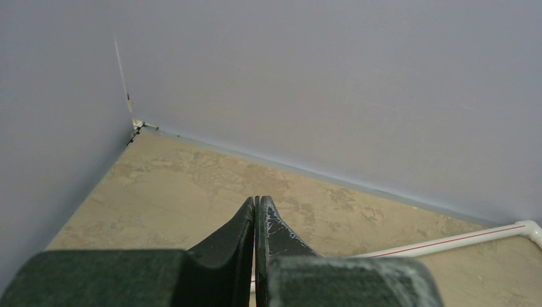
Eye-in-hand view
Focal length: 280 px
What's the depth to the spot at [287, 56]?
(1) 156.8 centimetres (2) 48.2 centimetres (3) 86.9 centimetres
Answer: 2
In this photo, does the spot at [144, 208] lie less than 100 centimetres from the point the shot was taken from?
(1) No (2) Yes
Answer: 2
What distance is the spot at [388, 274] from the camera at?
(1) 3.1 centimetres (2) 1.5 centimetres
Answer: 1
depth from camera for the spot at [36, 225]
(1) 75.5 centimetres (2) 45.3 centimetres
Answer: 2
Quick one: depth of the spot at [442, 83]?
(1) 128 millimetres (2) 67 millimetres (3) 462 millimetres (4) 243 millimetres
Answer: 3
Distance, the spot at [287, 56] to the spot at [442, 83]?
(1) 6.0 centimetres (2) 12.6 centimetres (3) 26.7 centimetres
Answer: 3
